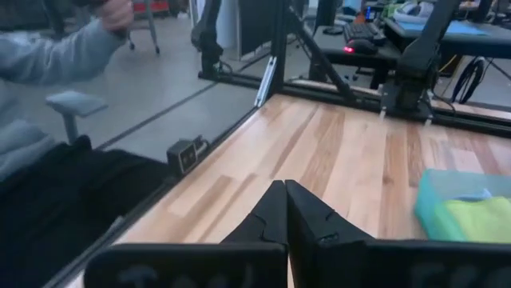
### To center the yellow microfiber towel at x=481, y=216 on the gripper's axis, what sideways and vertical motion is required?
Aligning the claw with the yellow microfiber towel at x=481, y=216 in gripper coordinates takes 269 mm to the right and 139 mm down.

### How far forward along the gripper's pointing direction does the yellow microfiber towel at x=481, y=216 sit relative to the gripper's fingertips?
Around 173 mm to go.

